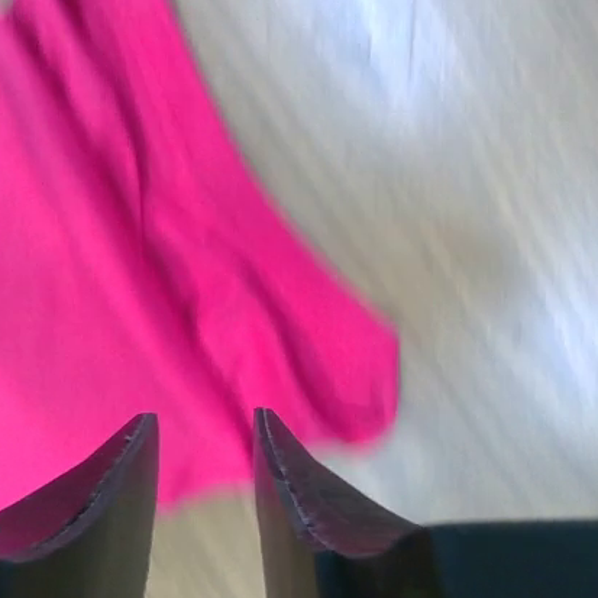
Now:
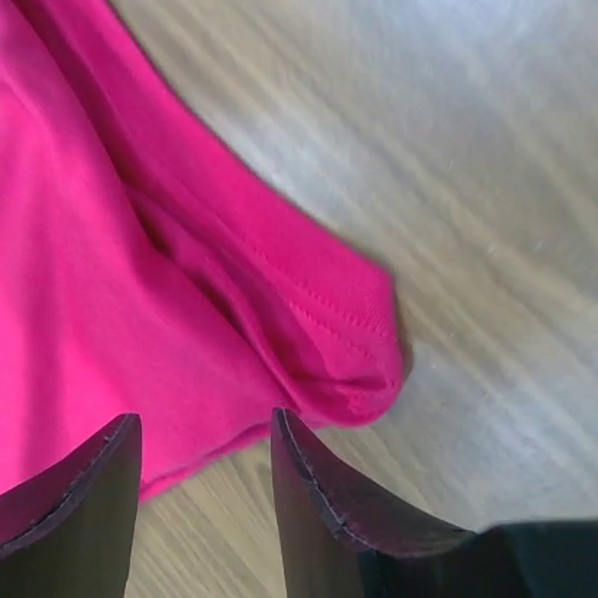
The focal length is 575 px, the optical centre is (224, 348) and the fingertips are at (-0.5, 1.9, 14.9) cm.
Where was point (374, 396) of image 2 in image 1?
[377, 423]
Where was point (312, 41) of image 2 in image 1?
[384, 135]
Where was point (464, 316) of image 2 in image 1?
[456, 373]
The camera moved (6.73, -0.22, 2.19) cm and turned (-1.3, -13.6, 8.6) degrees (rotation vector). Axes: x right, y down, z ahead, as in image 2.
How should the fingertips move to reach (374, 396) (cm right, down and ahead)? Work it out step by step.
Match in image 1: (377, 423)
Lens distortion: small
With the camera's turn undone = (377, 423) rotated by (1.3, 13.6, -8.6) degrees = (545, 380)
Parallax in x = 545 − 374 = 171 px
Pixels from centre = 545 − 224 = 321 px
Depth = (focal length × move right − pixels from centre × move ahead) ÷ parallax = (575 × 6.73 − 321 × 2.19) ÷ 171 = (3869.75 − 702.99) ÷ 171 = 3166.76 ÷ 171 = 18.5 cm
Right of the camera = (x − centre x) × depth ÷ focal length = (374 − 224) × 18.5 ÷ 575 = 4.8 cm
Down from the camera = (y − centre y) × depth ÷ focal length = (396 − 348) × 18.5 ÷ 575 = 1.5 cm
Offset = (right, down, depth) − fingertips = (4.8, 1.5, 18.5) − (-0.5, 1.9, 14.9) = (5.3, -0.4, 3.6) cm
If I closed now, would that point be between the fingertips? no
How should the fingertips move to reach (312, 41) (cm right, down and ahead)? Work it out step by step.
Match in image 1: (384, 135)
Lens distortion: small
With the camera's turn undone = (384, 135) rotated by (1.3, 13.6, -8.6) degrees = (506, 64)
Parallax in x = 506 − 312 = 194 px
Pixels from centre = 506 − 224 = 282 px
Depth = (focal length × move right − pixels from centre × move ahead) ÷ parallax = (575 × 6.73 − 282 × 2.19) ÷ 194 = (3869.75 − 617.58) ÷ 194 = 3252.17 ÷ 194 = 16.8 cm
Right of the camera = (x − centre x) × depth ÷ focal length = (312 − 224) × 16.8 ÷ 575 = 2.6 cm
Down from the camera = (y − centre y) × depth ÷ focal length = (41 − 348) × 16.8 ÷ 575 = -9.0 cm
Offset = (right, down, depth) − fingertips = (2.6, -9.0, 16.8) − (-0.5, 1.9, 14.9) = (3.1, -10.9, 1.9) cm
If I closed now, would that point be between the fingertips? no
